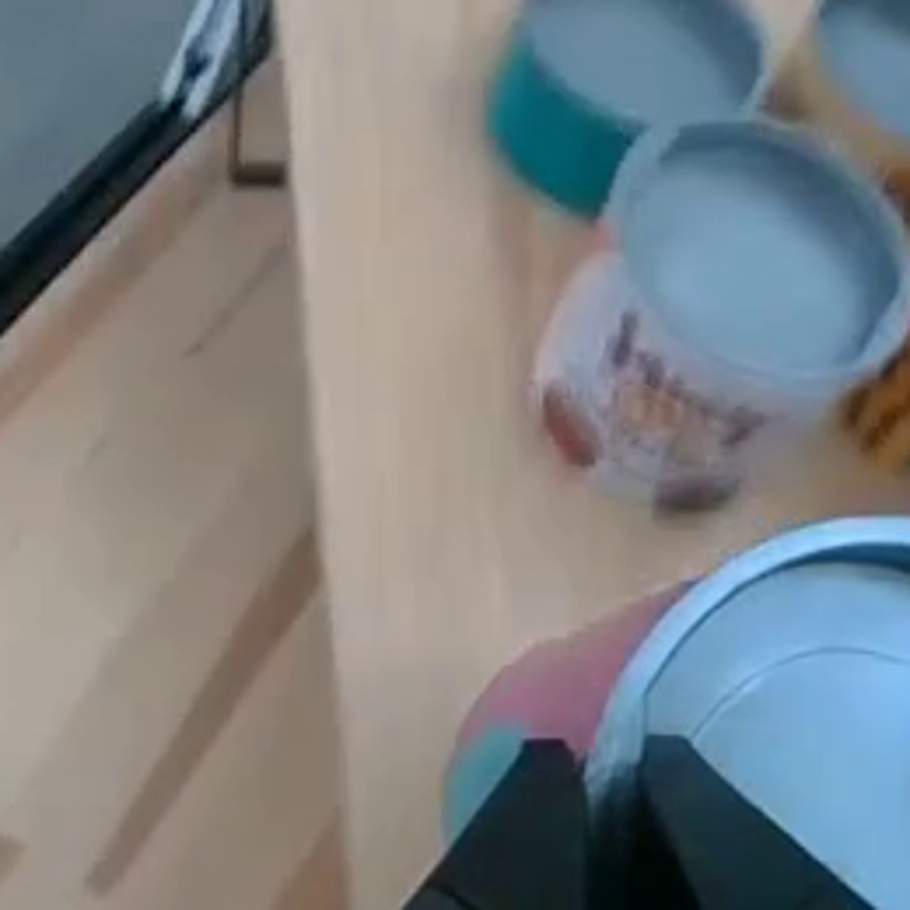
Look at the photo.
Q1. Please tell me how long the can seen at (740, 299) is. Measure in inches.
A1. 3.1 in or so.

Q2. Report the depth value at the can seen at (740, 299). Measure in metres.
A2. The depth is 0.221 m.

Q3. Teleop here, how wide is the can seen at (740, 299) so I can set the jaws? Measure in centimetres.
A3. Maybe 5.7 cm.

